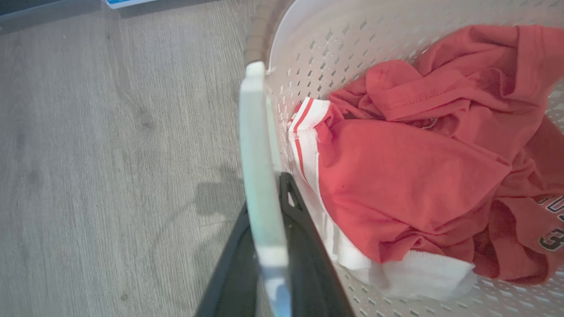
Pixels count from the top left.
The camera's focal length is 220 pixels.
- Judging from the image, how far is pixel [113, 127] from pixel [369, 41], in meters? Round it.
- About 0.36 meters.
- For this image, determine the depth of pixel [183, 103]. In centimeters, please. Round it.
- About 33 centimeters.
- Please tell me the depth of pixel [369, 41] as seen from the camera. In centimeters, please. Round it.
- About 16 centimeters.
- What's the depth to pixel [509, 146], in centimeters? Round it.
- About 17 centimeters.
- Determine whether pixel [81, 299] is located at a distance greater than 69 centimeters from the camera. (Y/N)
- N.
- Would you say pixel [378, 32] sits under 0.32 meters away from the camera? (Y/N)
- Y.
